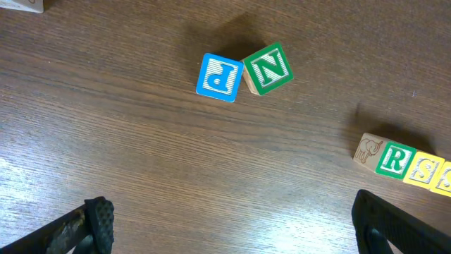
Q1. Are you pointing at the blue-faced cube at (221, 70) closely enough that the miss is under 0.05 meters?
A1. yes

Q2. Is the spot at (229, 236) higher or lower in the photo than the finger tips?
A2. lower

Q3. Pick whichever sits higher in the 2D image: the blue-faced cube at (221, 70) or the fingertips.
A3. the blue-faced cube at (221, 70)

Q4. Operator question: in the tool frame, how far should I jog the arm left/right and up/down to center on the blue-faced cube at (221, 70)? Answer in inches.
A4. 0.1 inches to the left and 1.4 inches up

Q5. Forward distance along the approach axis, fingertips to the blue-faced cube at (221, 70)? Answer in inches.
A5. 3.9 inches

